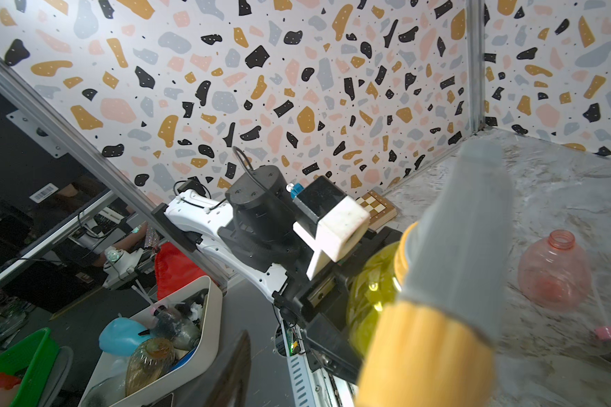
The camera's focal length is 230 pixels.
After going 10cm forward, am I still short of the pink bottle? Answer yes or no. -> Yes
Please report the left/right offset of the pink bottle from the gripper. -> Right: 35.8cm
